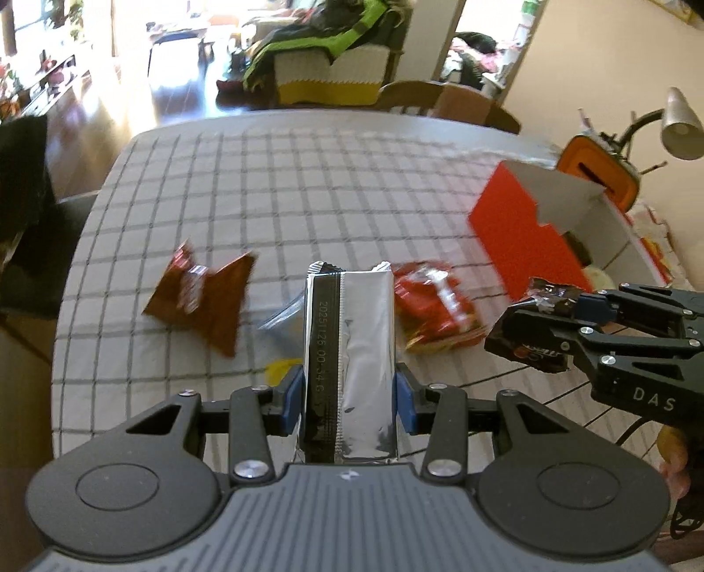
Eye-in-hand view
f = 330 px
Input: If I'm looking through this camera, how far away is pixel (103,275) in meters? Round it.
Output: 0.29
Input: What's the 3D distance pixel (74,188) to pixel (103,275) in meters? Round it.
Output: 1.86
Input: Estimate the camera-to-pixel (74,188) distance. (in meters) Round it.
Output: 1.39
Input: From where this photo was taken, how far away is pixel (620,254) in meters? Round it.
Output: 0.41
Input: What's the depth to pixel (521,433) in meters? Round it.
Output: 0.07
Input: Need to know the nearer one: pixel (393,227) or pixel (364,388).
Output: pixel (364,388)
